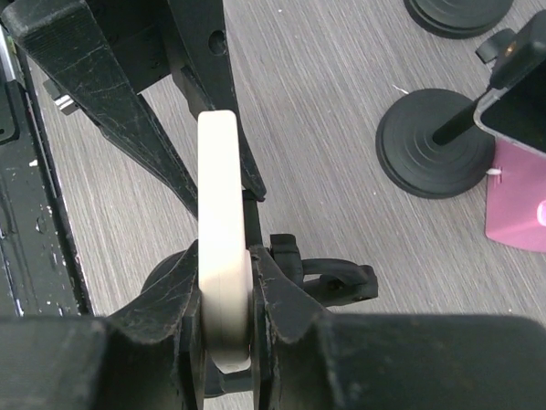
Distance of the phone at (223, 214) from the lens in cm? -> 10.7
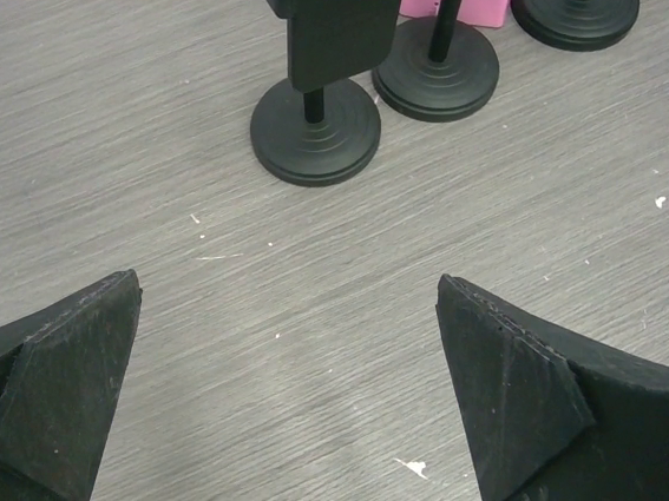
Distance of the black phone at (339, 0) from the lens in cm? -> 27.1
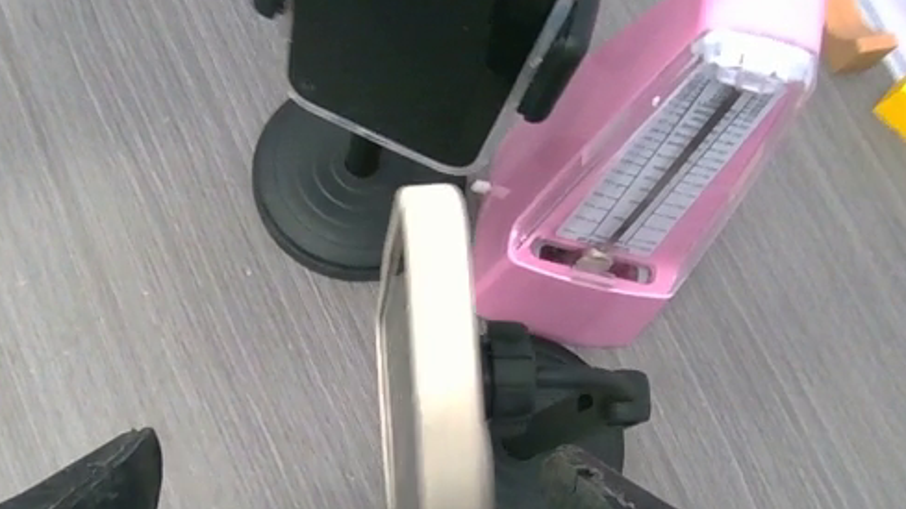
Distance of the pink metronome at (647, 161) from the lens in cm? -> 28.6
